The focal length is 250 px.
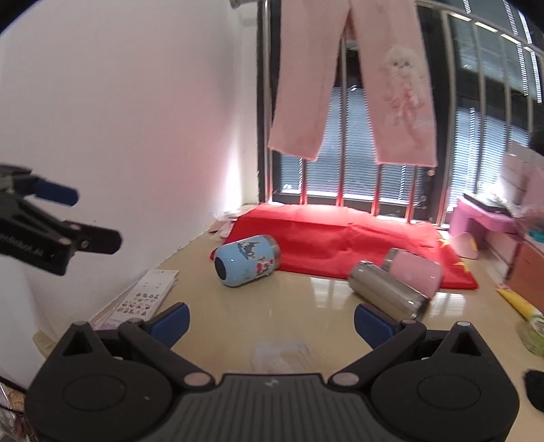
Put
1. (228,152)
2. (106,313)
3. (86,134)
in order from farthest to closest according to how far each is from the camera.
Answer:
(228,152)
(106,313)
(86,134)

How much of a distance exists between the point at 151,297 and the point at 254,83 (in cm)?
84.1

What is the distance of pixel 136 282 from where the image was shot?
19.74 inches

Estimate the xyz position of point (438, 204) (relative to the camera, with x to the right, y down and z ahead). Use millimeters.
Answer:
(608, -152, 783)

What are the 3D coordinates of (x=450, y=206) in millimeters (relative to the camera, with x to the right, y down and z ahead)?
(659, -145, 772)

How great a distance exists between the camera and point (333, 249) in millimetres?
609

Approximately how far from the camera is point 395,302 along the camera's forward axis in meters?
0.364

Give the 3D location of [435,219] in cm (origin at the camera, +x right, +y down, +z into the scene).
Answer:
(60.6, -10.0, 81.0)

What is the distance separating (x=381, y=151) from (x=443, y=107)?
32.6 centimetres

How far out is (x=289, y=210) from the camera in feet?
2.601

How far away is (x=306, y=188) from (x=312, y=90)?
0.348 metres

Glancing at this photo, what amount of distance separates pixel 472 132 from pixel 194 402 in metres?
1.066

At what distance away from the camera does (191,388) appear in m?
0.053

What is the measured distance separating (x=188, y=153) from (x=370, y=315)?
656 mm

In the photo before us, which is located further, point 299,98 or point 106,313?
point 299,98

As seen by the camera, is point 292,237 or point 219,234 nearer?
point 292,237

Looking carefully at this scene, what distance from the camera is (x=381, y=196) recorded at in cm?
89.4

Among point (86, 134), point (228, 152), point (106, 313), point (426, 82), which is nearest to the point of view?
point (86, 134)

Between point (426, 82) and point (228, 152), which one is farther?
point (228, 152)

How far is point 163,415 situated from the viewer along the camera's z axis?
4.1 centimetres

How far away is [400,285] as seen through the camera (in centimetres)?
37.3

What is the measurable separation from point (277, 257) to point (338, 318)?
0.576 feet

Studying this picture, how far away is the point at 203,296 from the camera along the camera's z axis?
46.1 centimetres
